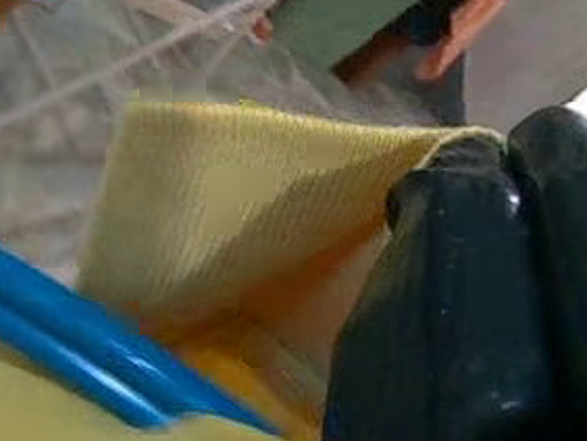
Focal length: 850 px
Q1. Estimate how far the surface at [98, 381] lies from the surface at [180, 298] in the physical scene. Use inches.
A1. 0.5 inches

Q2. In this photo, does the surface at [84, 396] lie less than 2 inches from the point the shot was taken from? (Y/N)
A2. N

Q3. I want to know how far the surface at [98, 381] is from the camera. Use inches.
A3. 4.2 inches

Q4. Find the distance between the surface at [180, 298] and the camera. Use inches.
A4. 4.5 inches

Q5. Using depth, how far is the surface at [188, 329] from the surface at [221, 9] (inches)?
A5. 54.4 inches

